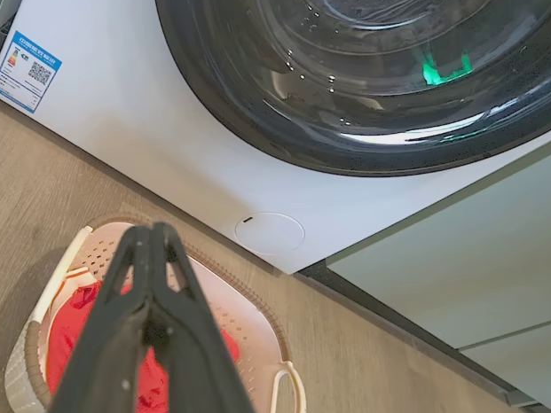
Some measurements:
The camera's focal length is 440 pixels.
For the log: distance between point column 115, row 85 and point column 35, row 89? (Unit: cm) No need to be exact. Don't use digits. -> twelve centimetres
From this vantage point, how far off is point column 440, row 239? (Unit: cm) No need to be exact. Don't use digits. -> seventy-six centimetres
What's the as-the-crow-flies distance from point column 505, row 37 to point column 361, row 11? (Unit: cm) No need to be exact. Don't use digits. -> fourteen centimetres
Tell me the distance from the viewpoint to point column 35, row 89. (Unit: cm) No need to be exact. Don't use digits. -> fifty-two centimetres
Is point column 286, row 187 more remote from the camera than point column 115, row 85? Write 1 for yes and 0 for no. -> 1
What's the length of the vector from point column 445, row 74 to point column 440, row 239? (Unit: cm) No need to be exact. Don't use digits. -> thirty-two centimetres
